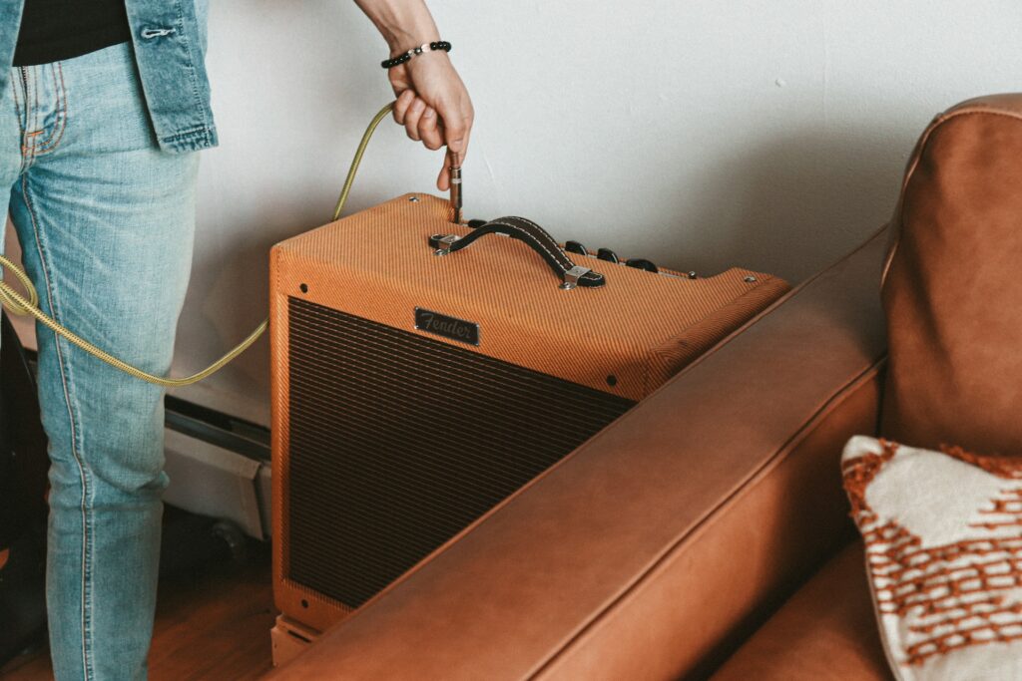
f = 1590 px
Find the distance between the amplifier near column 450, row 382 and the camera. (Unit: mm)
1700 mm.
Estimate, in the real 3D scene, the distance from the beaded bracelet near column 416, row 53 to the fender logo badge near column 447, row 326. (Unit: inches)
12.3 in.
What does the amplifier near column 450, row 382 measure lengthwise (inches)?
23.0 in.
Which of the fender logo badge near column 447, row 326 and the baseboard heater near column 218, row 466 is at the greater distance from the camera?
The baseboard heater.
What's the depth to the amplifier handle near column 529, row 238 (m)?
1.698 m.
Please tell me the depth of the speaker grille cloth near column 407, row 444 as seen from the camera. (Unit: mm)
1759 mm.
